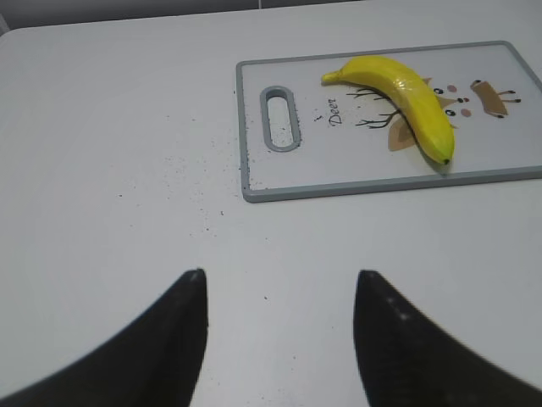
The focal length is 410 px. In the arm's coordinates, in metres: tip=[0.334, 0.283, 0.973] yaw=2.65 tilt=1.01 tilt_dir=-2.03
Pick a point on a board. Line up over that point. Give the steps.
Board: pixel (339, 182)
Going straight down, the gripper lands: below the image
Gap right in the image ~ 0.052 m
Gap up in the image ~ 0.214 m
Image right, in the arm's axes = (cos(yaw), sin(yaw)) = (cos(2.65), sin(2.65)) = (-0.882, 0.472)
Image up, in the arm's axes = (-sin(yaw), cos(yaw)) = (-0.472, -0.882)
Move = gap right * image right + gap up * image up = 0.052 * (-0.882, 0.472) + 0.214 * (-0.472, -0.882) = (-0.147, -0.164) m
Target = tip + move = (0.334, 0.283) + (-0.147, -0.164) = (0.187, 0.119) m
Length of the move = sqrt((-0.147)**2 + (-0.164)**2) = 0.220 m
Lined up before moving (within 0.02 m)? 0.220 >= 0.02, so no
